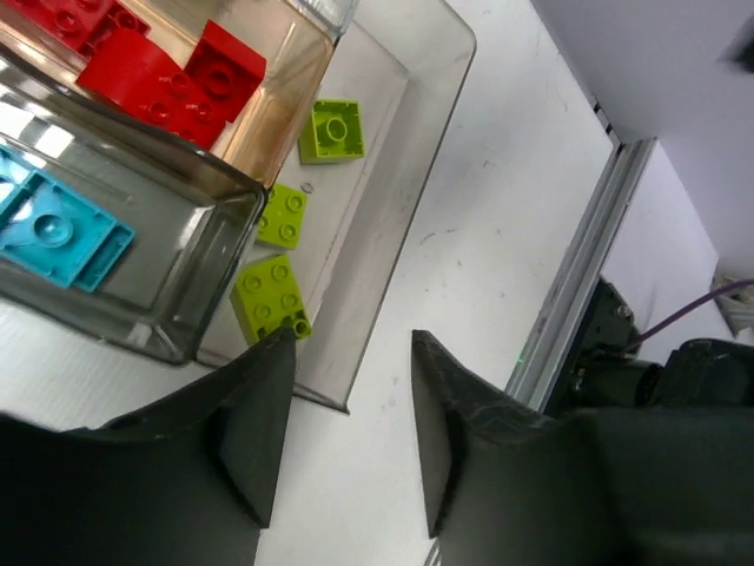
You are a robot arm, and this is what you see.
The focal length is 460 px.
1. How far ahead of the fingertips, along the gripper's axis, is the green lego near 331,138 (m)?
0.143
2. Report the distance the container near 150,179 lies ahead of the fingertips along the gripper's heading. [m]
0.100
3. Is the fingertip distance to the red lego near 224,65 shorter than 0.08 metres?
no
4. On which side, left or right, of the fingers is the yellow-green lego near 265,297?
left
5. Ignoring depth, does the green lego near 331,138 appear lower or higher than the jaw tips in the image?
higher
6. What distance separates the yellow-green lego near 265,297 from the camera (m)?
0.241
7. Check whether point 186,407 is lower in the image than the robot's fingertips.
yes
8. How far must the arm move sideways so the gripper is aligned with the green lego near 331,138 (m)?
0.016 left
